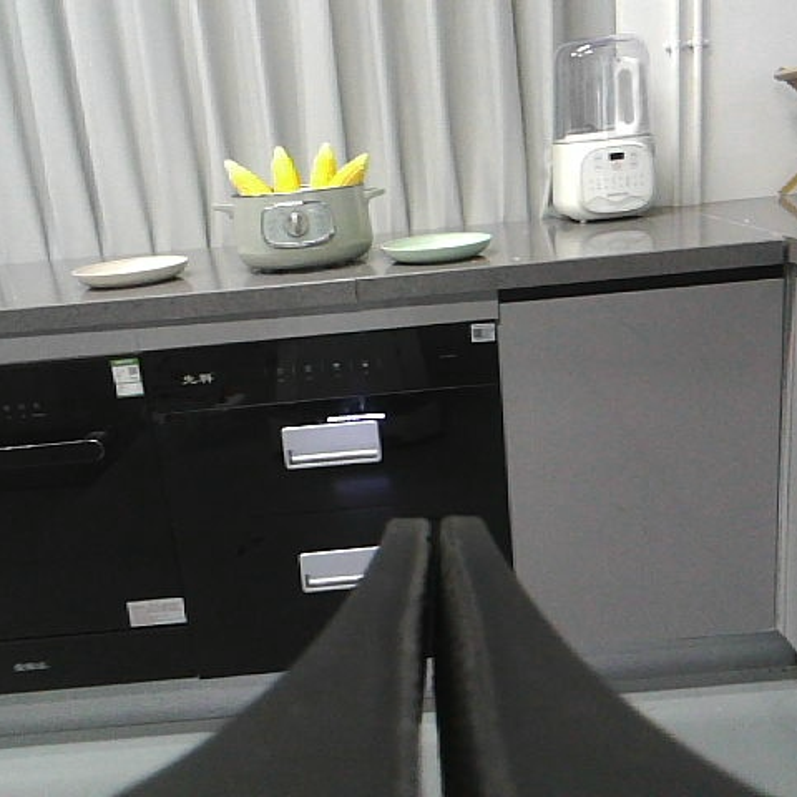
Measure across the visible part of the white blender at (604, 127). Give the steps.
Real size ≈ 19.5 cm
Edges: (555, 127), (648, 127)
Size in pixels = 648 - 555 = 93 px
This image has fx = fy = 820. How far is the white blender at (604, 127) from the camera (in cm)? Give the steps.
Depth = focal length × real size / size in pixels = 820 × 19.5 / 93 = 171.9 cm
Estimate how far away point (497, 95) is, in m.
1.813
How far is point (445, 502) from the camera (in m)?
1.439
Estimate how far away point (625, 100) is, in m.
1.700
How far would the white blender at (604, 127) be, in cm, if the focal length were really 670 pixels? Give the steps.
Depth = focal length × real size / size in pixels = 670 × 19.5 / 93 = 140.5 cm
